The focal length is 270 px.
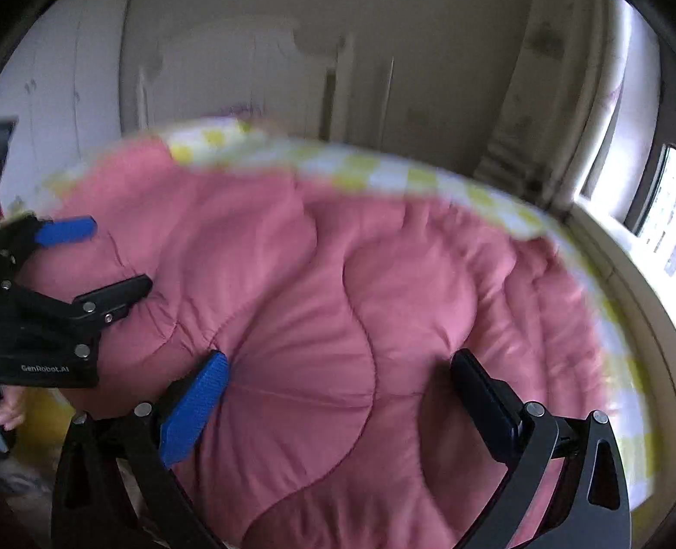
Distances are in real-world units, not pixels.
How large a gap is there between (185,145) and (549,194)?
2.596 feet

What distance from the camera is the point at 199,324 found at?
11.7cm

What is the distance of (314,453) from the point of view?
0.269 ft

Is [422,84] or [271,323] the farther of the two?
[422,84]

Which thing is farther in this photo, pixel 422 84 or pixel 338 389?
pixel 422 84

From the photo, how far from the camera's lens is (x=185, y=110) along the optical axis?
1.255 m

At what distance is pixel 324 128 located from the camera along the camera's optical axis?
3.771 feet

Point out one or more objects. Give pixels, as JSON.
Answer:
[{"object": "garment", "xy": [382, 297]}, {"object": "pale ledge", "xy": [633, 288]}]

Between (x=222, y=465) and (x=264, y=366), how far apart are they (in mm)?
46

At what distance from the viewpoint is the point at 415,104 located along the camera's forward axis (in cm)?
96.2

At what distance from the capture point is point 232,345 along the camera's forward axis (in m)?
0.115

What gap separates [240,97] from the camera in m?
1.145

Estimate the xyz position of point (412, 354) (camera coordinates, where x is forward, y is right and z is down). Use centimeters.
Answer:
(11.1, 3.3, 3.5)

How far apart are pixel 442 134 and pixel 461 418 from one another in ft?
3.927

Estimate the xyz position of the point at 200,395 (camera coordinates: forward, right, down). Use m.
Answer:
(0.081, -0.049, 0.043)

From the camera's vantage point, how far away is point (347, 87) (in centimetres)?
99.6

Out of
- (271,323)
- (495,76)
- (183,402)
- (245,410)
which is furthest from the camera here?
(495,76)

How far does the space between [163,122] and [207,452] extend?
2.026 m
